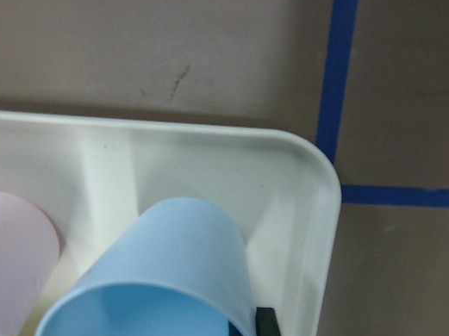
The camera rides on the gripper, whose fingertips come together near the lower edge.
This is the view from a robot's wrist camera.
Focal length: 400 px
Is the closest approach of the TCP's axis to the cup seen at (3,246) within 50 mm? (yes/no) no
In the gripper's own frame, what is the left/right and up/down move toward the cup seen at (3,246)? 10.7 cm to the left / 3.0 cm up
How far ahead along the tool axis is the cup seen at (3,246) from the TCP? 1.4 cm
